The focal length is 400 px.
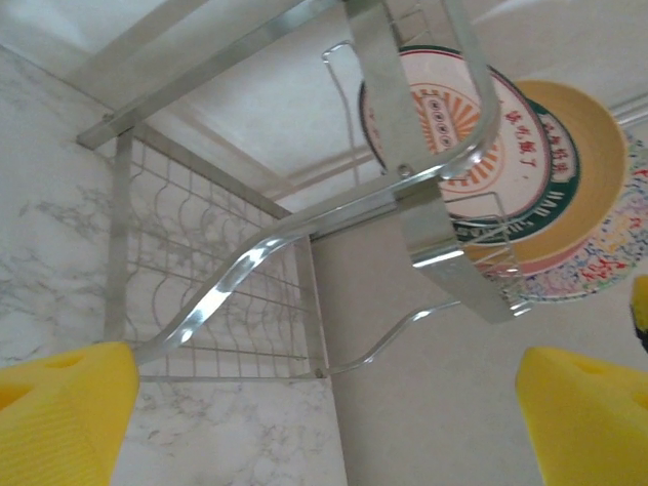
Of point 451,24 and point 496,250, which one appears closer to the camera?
point 451,24

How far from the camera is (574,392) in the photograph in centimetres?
7.5

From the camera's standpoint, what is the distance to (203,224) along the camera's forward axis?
59.5 cm

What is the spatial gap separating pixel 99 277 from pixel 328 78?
1.189 feet

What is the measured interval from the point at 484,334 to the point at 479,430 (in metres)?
0.163

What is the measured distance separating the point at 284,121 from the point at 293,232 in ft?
1.179

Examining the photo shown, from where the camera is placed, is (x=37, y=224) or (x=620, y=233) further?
(x=620, y=233)

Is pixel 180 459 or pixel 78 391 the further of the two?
pixel 180 459

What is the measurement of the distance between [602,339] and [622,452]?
0.712m

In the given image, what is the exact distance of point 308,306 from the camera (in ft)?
2.261

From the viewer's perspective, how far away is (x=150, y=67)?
1.505 ft

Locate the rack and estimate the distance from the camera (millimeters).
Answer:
[304,233], 275 millimeters

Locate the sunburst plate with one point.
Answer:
[467,120]

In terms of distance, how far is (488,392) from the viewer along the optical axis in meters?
0.699

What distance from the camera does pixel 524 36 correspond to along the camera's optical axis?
494mm

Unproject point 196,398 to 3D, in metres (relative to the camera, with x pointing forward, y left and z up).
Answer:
(0.487, 0.156, -0.189)

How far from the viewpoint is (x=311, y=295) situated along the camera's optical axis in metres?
0.693

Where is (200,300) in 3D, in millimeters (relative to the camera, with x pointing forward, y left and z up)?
(292, 90, -42)

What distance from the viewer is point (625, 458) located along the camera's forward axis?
2.47 inches
